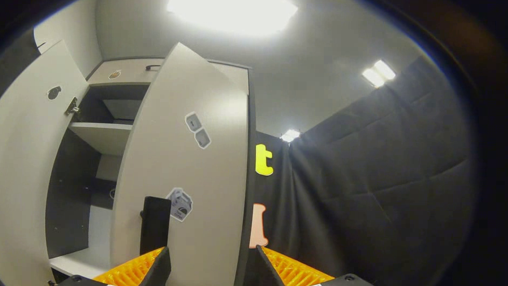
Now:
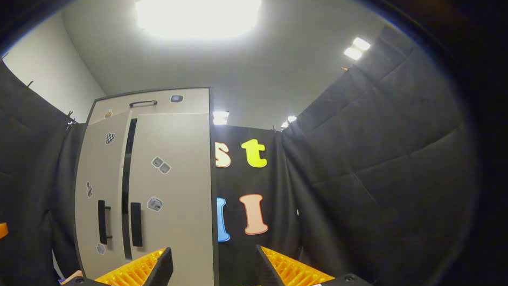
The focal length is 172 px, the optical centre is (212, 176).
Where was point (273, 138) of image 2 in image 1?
[281, 147]
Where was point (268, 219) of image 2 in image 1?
[269, 233]
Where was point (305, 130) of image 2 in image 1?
[319, 142]
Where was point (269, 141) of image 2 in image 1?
[277, 150]
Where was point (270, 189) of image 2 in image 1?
[273, 201]
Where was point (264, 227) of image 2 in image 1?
[265, 241]
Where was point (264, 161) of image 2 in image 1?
[271, 169]
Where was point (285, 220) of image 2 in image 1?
[286, 235]
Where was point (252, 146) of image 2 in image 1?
[260, 151]
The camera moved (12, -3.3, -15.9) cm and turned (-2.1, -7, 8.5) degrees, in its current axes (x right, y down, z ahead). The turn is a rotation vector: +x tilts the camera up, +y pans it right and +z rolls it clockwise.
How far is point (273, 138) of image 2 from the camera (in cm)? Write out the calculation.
Same point in image 1: (281, 147)
Lens distortion: too large to triangulate
Estimated depth ≈ 127.8 cm
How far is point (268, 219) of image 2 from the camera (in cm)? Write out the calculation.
Same point in image 1: (269, 233)
Lens distortion: too large to triangulate
Estimated depth ≈ 101.4 cm
